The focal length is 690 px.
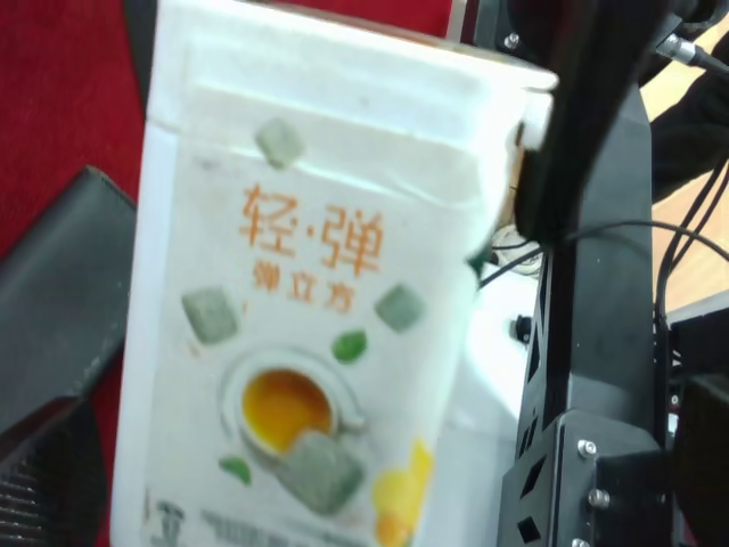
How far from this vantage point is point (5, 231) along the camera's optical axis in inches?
14.03

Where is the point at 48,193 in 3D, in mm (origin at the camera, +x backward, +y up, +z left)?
(-371, 43, 169)

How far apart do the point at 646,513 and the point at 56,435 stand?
313mm

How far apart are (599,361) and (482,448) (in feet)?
0.601

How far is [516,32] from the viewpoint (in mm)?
456

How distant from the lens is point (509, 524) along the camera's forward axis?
0.501 metres

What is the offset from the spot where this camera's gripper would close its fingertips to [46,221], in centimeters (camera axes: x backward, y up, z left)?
(-21.5, 5.3, 15.8)

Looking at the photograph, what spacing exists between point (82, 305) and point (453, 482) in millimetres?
384

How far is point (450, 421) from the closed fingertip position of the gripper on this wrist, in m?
0.523

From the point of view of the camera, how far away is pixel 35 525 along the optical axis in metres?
0.099

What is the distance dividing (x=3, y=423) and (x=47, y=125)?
16.5 cm

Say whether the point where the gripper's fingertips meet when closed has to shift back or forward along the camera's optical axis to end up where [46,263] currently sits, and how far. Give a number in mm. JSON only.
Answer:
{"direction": "forward", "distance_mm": 208}

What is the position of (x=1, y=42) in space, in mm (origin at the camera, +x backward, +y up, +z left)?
(-381, 127, 200)

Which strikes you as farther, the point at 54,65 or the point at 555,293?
the point at 555,293

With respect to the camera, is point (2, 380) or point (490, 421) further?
point (490, 421)

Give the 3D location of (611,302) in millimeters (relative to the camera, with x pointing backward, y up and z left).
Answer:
(-491, -19, -171)

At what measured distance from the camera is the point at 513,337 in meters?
0.681

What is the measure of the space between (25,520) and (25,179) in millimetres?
313

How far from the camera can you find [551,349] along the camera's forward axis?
1.641ft

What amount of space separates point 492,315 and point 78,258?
43.7 centimetres

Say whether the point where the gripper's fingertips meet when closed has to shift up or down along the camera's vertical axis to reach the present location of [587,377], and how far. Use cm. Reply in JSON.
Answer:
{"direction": "down", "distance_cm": 4.2}

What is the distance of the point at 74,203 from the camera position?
0.344 metres

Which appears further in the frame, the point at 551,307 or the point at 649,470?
the point at 551,307

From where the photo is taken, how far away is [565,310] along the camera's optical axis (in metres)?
0.492

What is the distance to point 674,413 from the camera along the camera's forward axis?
480mm

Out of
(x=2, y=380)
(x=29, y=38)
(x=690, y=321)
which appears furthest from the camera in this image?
(x=690, y=321)

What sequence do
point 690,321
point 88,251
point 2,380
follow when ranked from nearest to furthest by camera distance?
point 2,380 → point 88,251 → point 690,321
